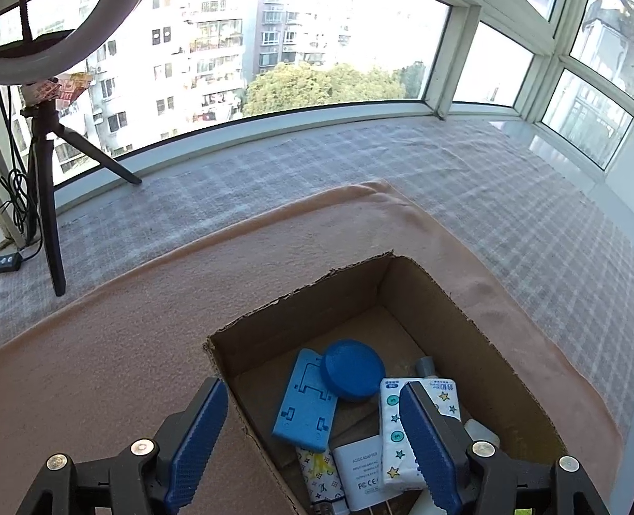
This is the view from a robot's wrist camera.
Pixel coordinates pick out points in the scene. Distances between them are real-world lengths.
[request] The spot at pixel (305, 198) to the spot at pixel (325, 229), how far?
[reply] approx. 2.0 inches
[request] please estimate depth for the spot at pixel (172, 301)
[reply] approx. 10.5 inches
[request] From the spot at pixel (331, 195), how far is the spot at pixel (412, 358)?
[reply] approx. 8.9 inches
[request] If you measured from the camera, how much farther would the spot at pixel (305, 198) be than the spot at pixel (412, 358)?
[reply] approx. 5.0 inches
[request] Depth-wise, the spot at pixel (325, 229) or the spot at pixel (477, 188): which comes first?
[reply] the spot at pixel (325, 229)
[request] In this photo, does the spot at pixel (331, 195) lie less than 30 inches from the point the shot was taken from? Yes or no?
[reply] yes
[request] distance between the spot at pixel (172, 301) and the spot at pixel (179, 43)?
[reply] approx. 14.4 inches
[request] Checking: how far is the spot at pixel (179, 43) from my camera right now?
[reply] approx. 13.7 inches
